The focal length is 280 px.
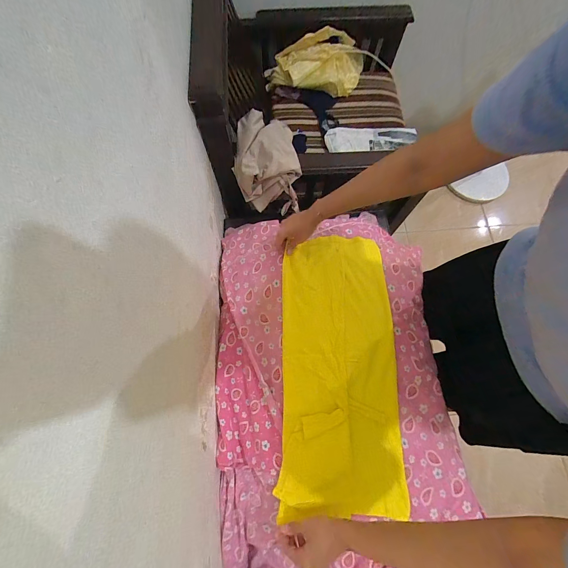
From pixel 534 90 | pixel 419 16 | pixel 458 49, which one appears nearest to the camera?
pixel 534 90

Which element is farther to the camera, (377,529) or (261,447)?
(261,447)

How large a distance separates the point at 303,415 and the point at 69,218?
479 mm

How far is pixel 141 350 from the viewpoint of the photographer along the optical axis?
29.4 centimetres

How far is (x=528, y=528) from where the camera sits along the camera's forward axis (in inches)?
10.98

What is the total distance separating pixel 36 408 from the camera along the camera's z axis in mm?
162

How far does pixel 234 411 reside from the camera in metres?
0.63

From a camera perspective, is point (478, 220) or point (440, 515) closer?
point (440, 515)

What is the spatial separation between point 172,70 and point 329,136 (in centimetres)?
60.7

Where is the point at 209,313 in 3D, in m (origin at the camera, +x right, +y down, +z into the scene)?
(-0.157, 0.061, 0.597)

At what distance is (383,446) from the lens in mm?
517

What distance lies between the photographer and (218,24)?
32.92 inches

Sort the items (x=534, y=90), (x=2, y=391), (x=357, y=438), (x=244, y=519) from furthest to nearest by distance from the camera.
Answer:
1. (x=244, y=519)
2. (x=357, y=438)
3. (x=534, y=90)
4. (x=2, y=391)

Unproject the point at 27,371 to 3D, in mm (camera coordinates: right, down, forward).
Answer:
(-140, 48, 155)

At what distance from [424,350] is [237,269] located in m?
0.46

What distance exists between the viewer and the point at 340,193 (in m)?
0.49

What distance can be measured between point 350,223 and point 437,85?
1.00 metres

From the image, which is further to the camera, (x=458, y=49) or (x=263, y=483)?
(x=458, y=49)

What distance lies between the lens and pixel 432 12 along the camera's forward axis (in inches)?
37.86

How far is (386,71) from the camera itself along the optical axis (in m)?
1.03

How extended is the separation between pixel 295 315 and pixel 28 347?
455 millimetres

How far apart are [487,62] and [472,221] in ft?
2.21

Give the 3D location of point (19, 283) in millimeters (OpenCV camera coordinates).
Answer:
(-145, 0, 157)
